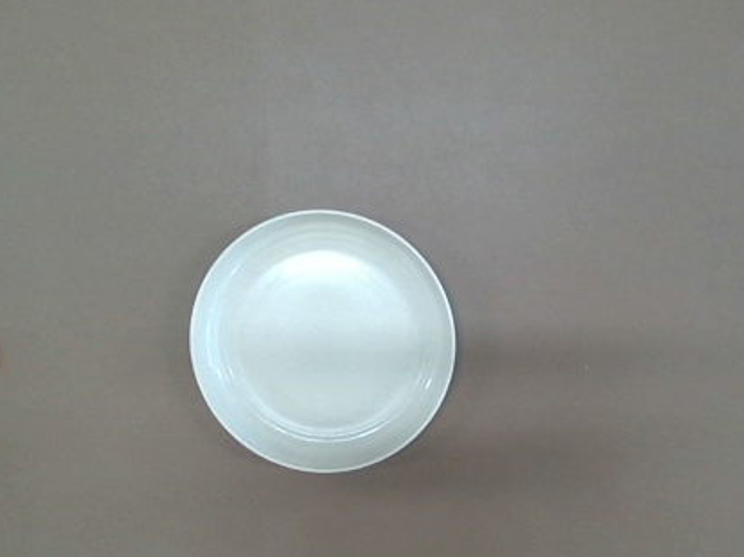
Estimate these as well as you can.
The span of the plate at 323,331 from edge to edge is 19.7 cm.
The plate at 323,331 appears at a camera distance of 53.2 cm.
